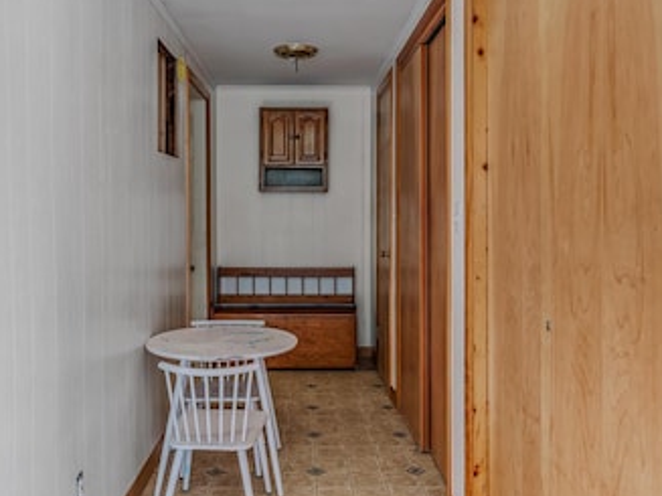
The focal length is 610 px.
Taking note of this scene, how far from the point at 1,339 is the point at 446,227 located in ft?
6.28

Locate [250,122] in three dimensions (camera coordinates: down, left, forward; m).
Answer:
(-1.15, 0.75, 5.49)

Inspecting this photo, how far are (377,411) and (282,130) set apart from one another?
254 cm

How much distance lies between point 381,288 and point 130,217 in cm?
266

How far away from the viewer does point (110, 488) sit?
7.92 ft

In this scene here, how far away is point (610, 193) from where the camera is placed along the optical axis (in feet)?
4.40

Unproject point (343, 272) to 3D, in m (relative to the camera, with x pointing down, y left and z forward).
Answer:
(0.21, -0.10, 5.60)

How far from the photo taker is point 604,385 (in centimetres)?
142

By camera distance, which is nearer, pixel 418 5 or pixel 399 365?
pixel 418 5

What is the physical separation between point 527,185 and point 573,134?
1.35 ft

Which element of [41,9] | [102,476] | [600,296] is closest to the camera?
[600,296]

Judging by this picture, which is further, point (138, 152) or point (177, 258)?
point (177, 258)

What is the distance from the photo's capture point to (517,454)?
210cm

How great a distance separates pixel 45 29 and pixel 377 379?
3.84 meters

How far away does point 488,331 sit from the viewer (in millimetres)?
2374

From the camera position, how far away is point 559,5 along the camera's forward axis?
1554 mm

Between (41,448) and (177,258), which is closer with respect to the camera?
(41,448)

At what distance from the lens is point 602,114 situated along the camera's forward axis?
1.36m

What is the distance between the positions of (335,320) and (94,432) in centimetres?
307

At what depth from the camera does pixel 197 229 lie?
4934 mm

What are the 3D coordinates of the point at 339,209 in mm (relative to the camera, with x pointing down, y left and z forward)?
(-365, -60, 5608)

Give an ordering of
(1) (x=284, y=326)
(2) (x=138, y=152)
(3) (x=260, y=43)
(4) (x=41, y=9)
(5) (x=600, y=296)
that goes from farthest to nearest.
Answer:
1. (1) (x=284, y=326)
2. (3) (x=260, y=43)
3. (2) (x=138, y=152)
4. (4) (x=41, y=9)
5. (5) (x=600, y=296)

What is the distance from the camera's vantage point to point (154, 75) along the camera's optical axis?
3.12m
